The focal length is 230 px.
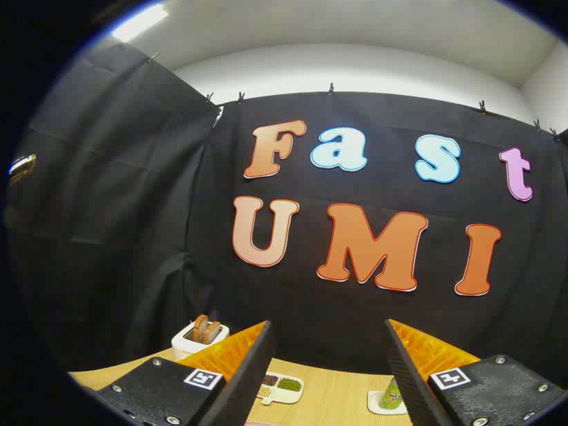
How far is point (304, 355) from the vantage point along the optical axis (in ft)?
2.369

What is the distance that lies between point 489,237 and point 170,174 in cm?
144.5

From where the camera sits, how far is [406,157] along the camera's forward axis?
783 mm

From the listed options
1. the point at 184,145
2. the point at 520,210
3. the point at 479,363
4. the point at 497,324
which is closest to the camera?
the point at 479,363

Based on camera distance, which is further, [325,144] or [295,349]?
[325,144]

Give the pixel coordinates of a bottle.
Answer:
(393, 396)

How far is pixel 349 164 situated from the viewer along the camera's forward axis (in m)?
0.872

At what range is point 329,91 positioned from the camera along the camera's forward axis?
105.2 centimetres

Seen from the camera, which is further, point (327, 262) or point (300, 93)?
point (300, 93)

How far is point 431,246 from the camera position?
2.143 ft

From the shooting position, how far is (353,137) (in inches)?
35.58

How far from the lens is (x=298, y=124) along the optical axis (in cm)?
104.7

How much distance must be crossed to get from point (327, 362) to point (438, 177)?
940 mm

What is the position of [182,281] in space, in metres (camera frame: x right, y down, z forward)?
(-0.509, 0.358, 0.972)

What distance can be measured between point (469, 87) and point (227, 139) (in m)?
1.490

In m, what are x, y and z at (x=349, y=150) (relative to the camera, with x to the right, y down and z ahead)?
(0.265, -0.307, 0.891)

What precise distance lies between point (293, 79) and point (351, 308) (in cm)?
152.3

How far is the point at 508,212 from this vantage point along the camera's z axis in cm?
54.4
